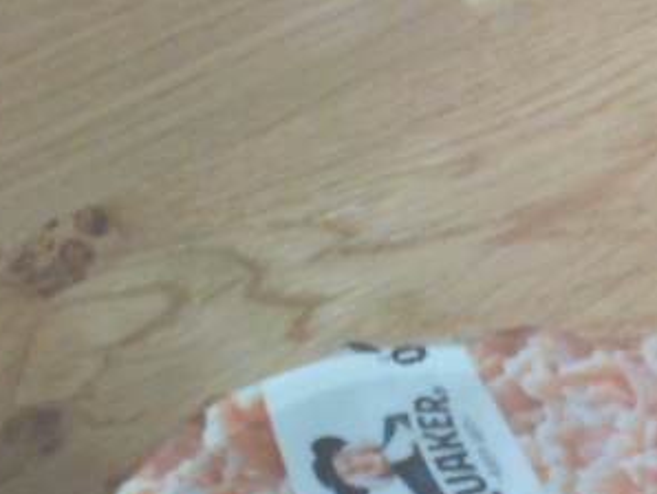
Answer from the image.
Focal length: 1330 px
* **point (x=503, y=192) camera range:** 0.326 m.
* **point (x=393, y=201) camera range:** 0.322 m.
* **farther target (point (x=3, y=428), point (x=239, y=20)):** Point (x=239, y=20).
* **measured depth of point (x=197, y=179):** 0.321 m.
* **sensor-to-point (x=585, y=170) distance:** 0.332 m.
